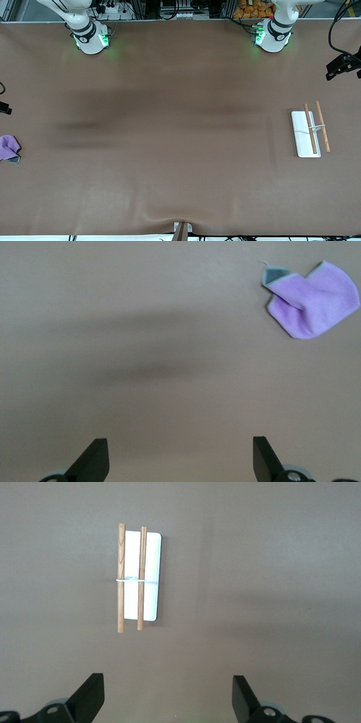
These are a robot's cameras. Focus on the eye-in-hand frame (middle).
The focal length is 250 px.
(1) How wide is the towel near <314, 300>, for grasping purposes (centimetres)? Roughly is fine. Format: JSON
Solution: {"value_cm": 12}
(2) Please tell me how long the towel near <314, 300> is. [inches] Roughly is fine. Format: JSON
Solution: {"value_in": 7}
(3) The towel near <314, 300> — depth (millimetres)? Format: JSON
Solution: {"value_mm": 454}
